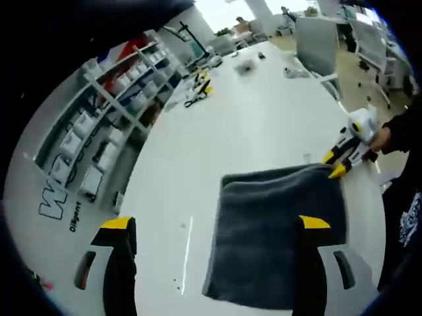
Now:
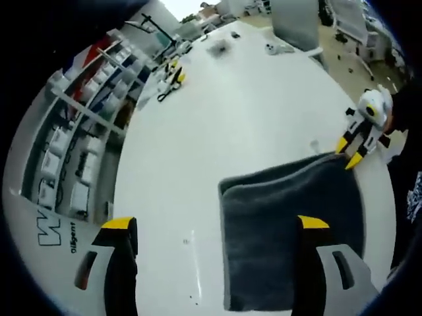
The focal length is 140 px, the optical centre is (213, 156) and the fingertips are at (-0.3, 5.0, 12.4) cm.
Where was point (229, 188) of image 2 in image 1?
[229, 183]
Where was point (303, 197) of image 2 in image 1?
[290, 198]
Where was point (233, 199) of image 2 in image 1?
[230, 193]
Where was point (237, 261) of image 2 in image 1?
[224, 249]
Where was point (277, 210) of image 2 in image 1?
[264, 207]
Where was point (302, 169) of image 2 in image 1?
[292, 174]
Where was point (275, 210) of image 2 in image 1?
[262, 206]
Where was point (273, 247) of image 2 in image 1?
[257, 241]
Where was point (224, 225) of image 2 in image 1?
[219, 214]
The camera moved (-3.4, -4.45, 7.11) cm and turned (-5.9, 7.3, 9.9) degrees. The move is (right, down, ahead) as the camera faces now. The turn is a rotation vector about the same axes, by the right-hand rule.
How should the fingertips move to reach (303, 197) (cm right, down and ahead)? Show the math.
In image 1: (290, 198)
Lens distortion: too large to triangulate
Estimated depth ~ 23.0 cm
Right of the camera ~ 18.2 cm
Down from the camera ~ 8.3 cm
From the fingertips = (right, down, depth) - fingertips = (18.2, 8.3, 23.0) - (-0.3, 5.0, 12.4) = (18.5, 3.3, 10.6) cm
Between the fingers? no
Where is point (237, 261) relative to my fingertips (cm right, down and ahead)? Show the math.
In image 1: (224, 249)
Lens distortion: too large to triangulate
Estimated depth ~ 24.8 cm
Right of the camera ~ 5.6 cm
Down from the camera ~ 23.8 cm
From the fingertips = (right, down, depth) - fingertips = (5.6, 23.8, 24.8) - (-0.3, 5.0, 12.4) = (5.9, 18.8, 12.4) cm
Between the fingers? no
